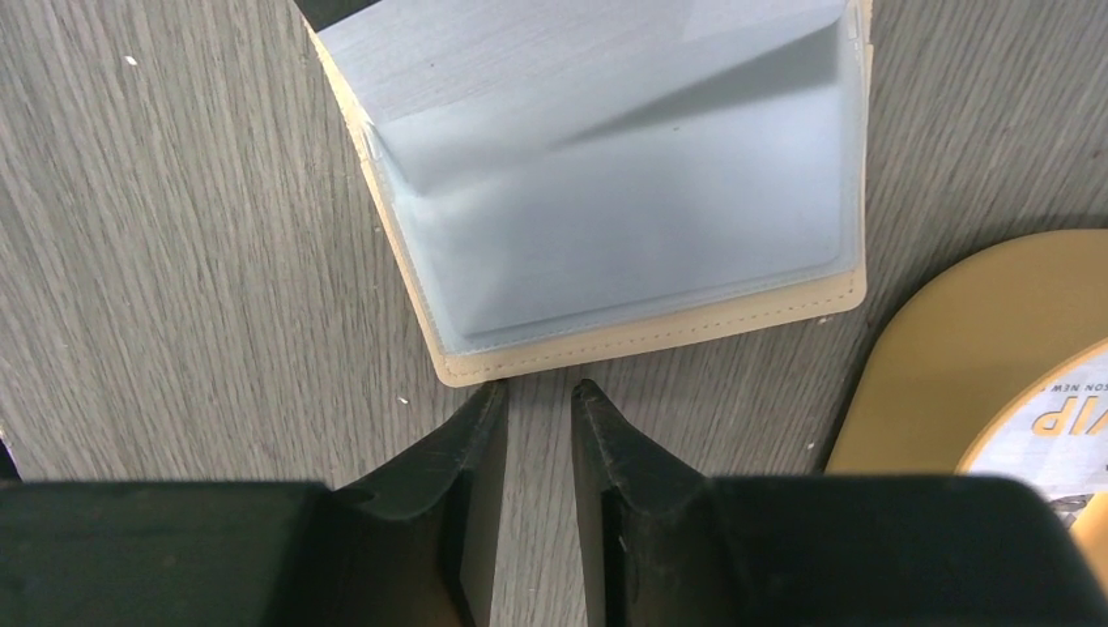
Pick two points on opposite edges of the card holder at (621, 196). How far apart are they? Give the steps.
Real size ≈ 10.4 cm
Edge pixels: (372, 194), (862, 191)
Size in pixels = √((862 − 372)² + (194 − 191)²) = 490 px
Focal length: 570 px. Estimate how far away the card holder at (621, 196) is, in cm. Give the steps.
Distance = focal length × real size / size in pixels = 570 × 10.4 / 490 = 12.1 cm
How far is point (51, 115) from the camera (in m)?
0.109
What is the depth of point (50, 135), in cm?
11.1
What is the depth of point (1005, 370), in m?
0.107
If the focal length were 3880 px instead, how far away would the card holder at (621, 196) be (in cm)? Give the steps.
Distance = focal length × real size / size in pixels = 3880 × 10.4 / 490 = 82.4 cm
